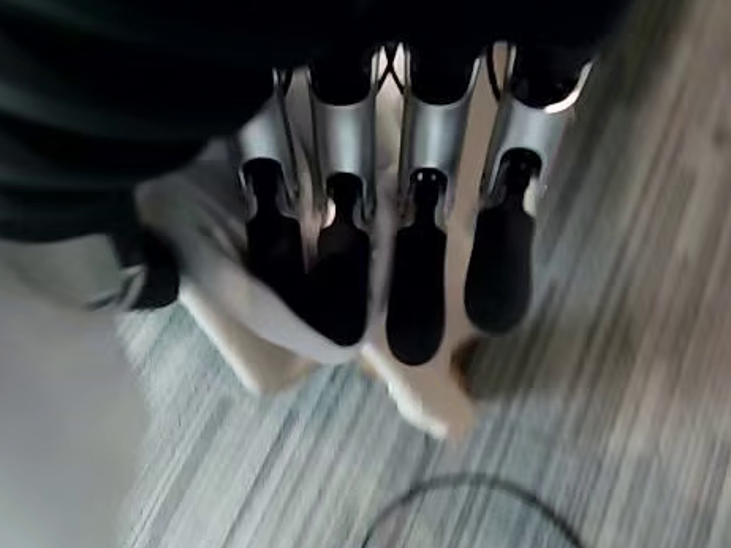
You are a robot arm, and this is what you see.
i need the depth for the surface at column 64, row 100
Somewhere near 4.6 inches.
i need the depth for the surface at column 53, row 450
Somewhere near 7.4 inches.
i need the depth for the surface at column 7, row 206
Somewhere near 5.9 inches.
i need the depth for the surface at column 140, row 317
Somewhere near 28.5 inches.
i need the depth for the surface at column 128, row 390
Somewhere near 8.5 inches.
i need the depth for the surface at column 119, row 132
Somewhere near 4.7 inches.
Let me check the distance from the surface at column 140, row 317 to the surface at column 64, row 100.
approx 26.4 inches
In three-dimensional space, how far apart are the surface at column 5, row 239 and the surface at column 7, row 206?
That's roughly 1.0 inches.
